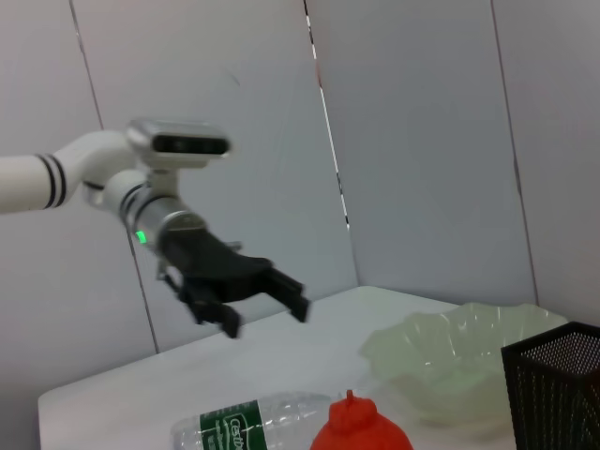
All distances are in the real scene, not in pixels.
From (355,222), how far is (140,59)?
466 millimetres

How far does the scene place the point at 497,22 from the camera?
0.692m

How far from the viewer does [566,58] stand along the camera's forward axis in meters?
0.628

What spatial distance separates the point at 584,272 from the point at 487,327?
14.3cm

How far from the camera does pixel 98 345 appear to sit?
902 millimetres

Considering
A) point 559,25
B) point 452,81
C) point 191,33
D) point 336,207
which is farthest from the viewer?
point 336,207

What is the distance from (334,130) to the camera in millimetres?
1036

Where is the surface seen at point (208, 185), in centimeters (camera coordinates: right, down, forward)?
(-16.5, -7.0, 95.8)

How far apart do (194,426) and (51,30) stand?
631 millimetres

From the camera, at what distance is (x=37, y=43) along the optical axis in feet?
2.724

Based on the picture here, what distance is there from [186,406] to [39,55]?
1.783ft

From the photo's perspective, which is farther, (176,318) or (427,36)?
(176,318)

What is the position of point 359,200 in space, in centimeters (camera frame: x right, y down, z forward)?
(9.7, -4.8, 103.0)

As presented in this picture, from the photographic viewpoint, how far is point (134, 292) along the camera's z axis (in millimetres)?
920

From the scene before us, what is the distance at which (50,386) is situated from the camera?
34.41 inches

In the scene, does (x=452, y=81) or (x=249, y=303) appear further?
(x=249, y=303)

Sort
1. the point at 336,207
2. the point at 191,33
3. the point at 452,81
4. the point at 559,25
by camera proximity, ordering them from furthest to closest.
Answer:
1. the point at 336,207
2. the point at 191,33
3. the point at 452,81
4. the point at 559,25

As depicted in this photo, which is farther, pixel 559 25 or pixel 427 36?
pixel 427 36

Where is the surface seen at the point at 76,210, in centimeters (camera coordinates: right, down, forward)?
(-35.1, -2.4, 87.4)

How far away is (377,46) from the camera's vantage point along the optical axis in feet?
2.881

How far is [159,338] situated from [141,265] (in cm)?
12.7

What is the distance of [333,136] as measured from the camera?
104.3 cm

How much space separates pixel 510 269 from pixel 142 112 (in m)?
0.599
